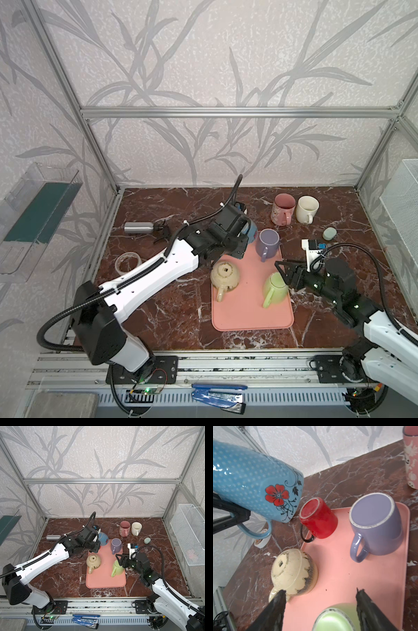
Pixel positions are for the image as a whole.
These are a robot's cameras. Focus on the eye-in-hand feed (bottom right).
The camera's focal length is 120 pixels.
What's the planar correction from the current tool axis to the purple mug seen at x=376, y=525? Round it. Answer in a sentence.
The end effector points straight at the purple mug seen at x=376, y=525 after shifting 0.09 metres right and 0.01 metres up.

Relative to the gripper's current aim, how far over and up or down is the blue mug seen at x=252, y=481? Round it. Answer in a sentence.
The alignment correction needed for the blue mug seen at x=252, y=481 in the gripper frame is 0.08 metres left and 0.07 metres up.

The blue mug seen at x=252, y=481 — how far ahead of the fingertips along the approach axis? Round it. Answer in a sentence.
Along where the gripper points, the separation between its tips and the blue mug seen at x=252, y=481 is 0.08 metres.

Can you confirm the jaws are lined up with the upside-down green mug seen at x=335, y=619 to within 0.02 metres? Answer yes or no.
no

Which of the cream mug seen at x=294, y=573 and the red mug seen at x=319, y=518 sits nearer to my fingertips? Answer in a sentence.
Given the cream mug seen at x=294, y=573 and the red mug seen at x=319, y=518, the closer one to the gripper is the cream mug.

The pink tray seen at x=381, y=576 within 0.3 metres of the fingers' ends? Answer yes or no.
yes

